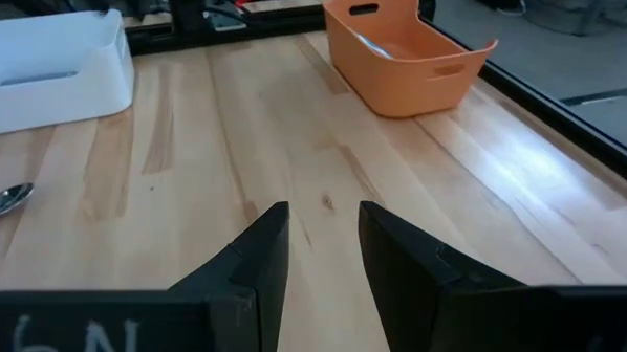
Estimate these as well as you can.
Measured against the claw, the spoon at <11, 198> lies left.
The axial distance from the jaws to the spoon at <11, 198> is 169 mm.
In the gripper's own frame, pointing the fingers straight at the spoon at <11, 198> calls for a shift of 263 mm to the left and 79 mm down.
